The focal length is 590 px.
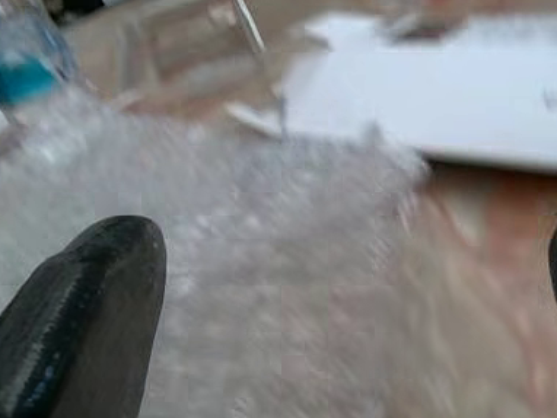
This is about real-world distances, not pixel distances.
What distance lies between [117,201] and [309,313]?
4.53 inches

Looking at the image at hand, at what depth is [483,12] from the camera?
33.7 centimetres

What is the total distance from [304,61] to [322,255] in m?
0.131

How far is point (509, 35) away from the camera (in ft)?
0.848

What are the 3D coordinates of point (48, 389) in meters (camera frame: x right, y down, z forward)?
(-0.023, 0.018, 0.057)

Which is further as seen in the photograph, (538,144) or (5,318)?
(538,144)

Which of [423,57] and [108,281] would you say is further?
[423,57]

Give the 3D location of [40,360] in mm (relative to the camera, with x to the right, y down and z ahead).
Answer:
(-24, 15, 58)

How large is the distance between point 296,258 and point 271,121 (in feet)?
0.283

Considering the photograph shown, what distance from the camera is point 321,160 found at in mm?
225

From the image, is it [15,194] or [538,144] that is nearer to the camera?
[538,144]

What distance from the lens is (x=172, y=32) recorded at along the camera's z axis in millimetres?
456

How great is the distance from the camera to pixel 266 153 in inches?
9.54

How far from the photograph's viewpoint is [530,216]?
190 millimetres

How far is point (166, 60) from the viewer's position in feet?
1.345

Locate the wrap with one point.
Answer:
(239,321)

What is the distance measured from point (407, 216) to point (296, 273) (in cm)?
4.4

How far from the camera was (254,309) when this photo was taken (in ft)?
0.584
